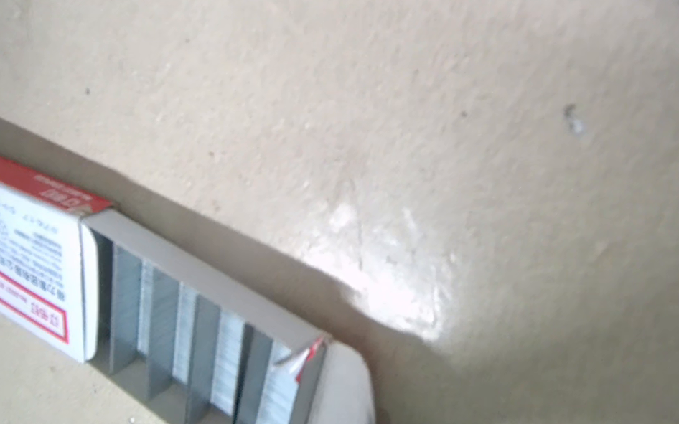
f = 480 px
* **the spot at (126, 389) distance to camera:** 12.5 centimeters.
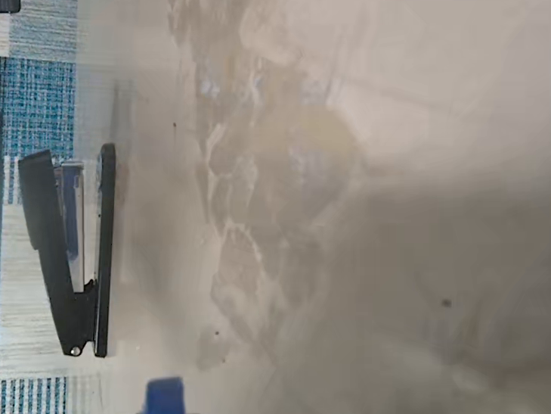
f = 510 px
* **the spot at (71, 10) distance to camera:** 72.8 centimeters.
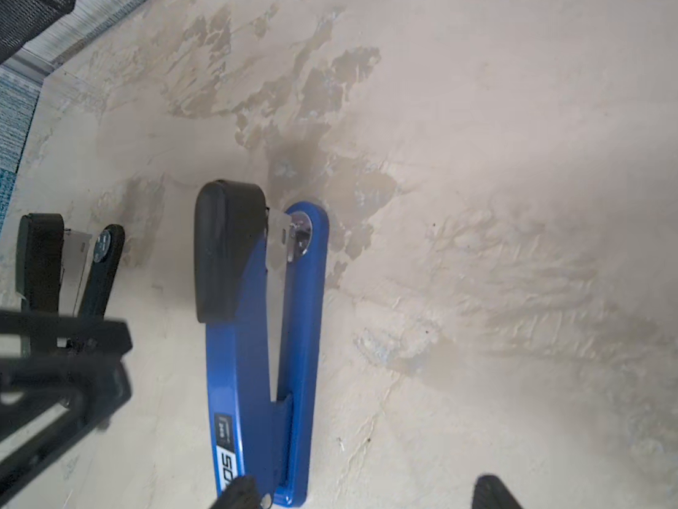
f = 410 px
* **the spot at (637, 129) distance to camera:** 15.6 centimeters.
